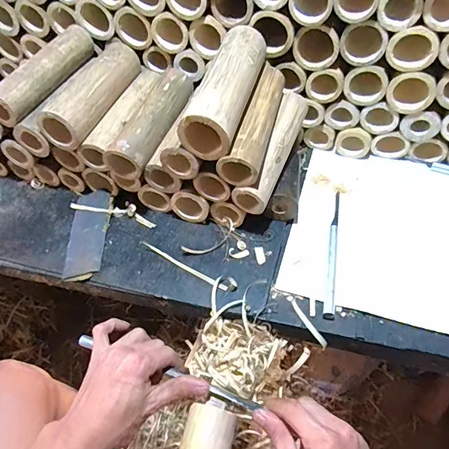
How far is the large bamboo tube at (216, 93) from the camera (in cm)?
45.6
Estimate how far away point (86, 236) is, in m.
0.520
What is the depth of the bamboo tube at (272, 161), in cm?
50.4
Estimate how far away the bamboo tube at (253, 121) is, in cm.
47.9
